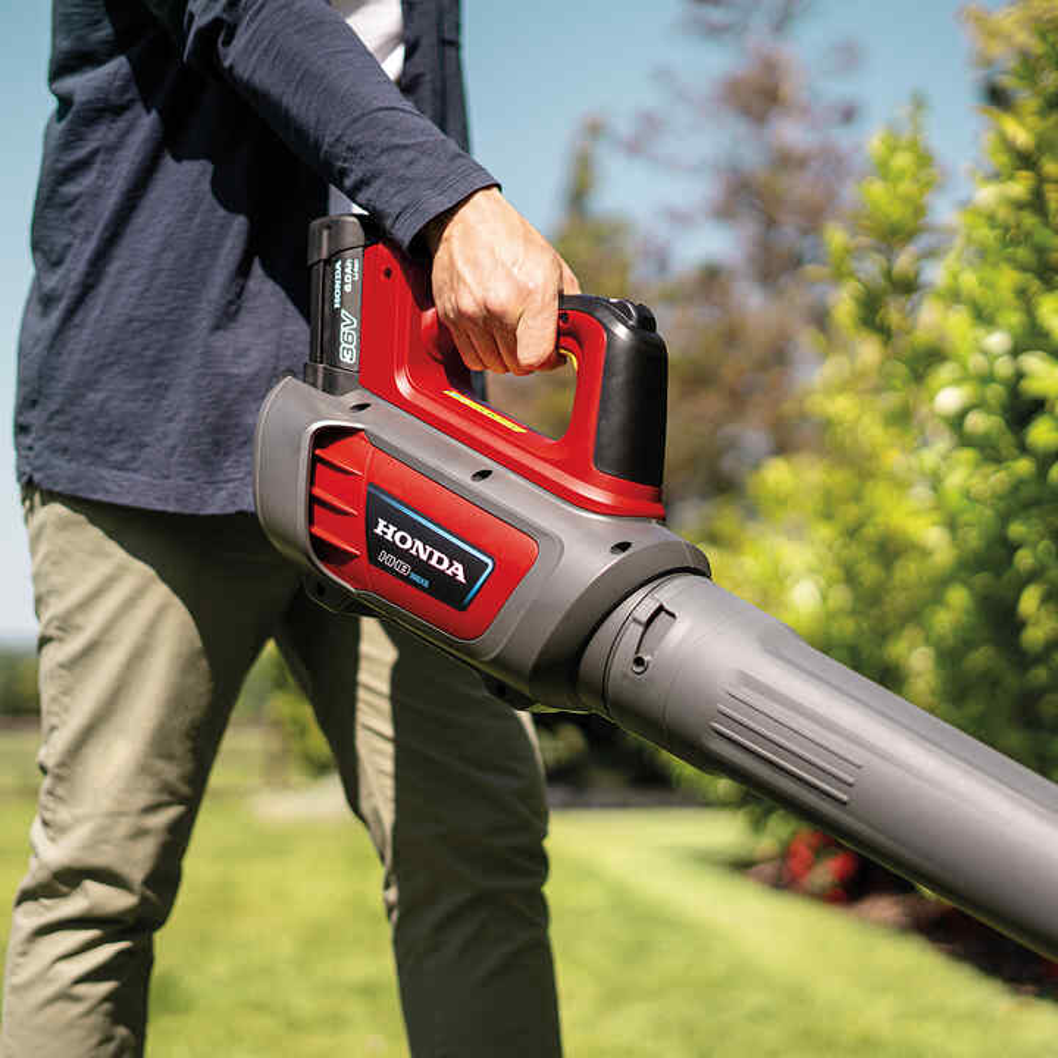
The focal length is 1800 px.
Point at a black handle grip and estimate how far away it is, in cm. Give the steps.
Position in the image: (629, 390)
Endpoints: (619, 299), (641, 484)
Apparent size = sqrt((641 - 619)^2 + (484 - 299)^2) = 186 px
Actual size ≈ 12.1 cm
Distance from the camera = focal length * actual size / apparent size = 1800 * 12.1 / 186 = 117.1 cm
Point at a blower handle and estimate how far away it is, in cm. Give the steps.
Position in the image: (440, 388)
Endpoints: (310, 288), (663, 453)
Apparent size = sqrt((663 - 310)^2 + (453 - 288)^2) = 390 px
Actual size ≈ 26.4 cm
Distance from the camera = focal length * actual size / apparent size = 1800 * 26.4 / 390 = 121.8 cm
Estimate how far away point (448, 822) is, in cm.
132.3
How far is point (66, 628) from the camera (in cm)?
128.7
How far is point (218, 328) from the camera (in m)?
1.310
